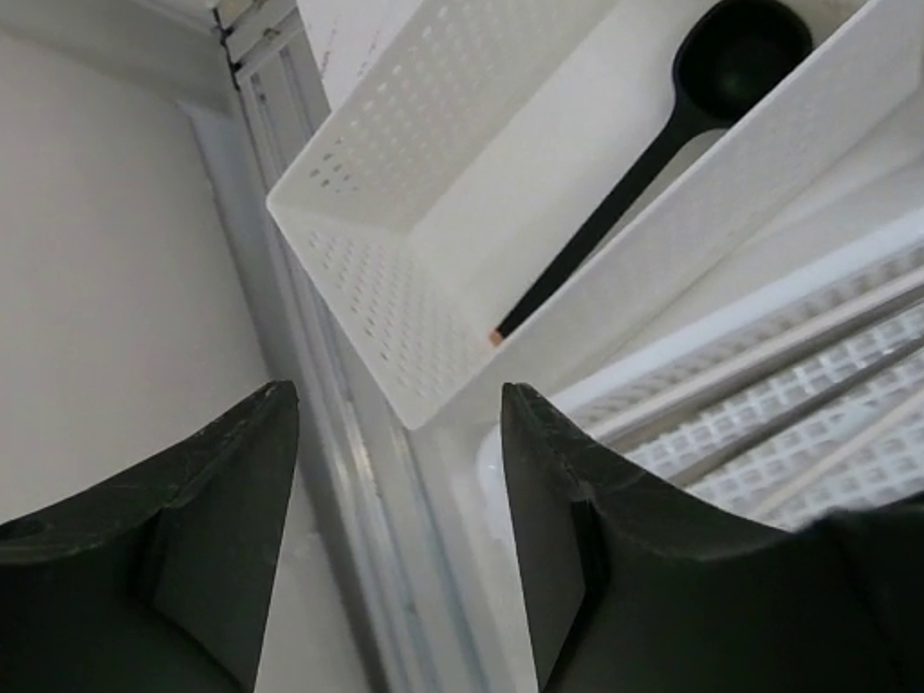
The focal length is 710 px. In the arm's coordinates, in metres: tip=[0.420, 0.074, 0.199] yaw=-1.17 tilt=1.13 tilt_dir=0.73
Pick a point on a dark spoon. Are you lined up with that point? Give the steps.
Dark spoon: at (749, 40)
Going straight down, the gripper lands at: (641, 407)
Gap right in the picture ≈ 0.053 m
Gap up in the picture ≈ 0.134 m
Picture right, in the arm's axes = (cos(yaw), sin(yaw)) = (cos(-1.17), sin(-1.17)) = (0.390, -0.921)
Picture up, in the arm's axes = (-sin(yaw), cos(yaw)) = (0.921, 0.390)
Move = gap right × picture right + gap up × picture up = 0.053 × (0.390, -0.921) + 0.134 × (0.921, 0.390) = (0.144, 0.003) m
Goal = tip + move = (0.420, 0.074) + (0.144, 0.003) = (0.564, 0.077) m
Length of the move = √(0.144² + 0.003²) = 0.144 m
Lined up (within 0.02 m)? 0.144 ≥ 0.02, so no
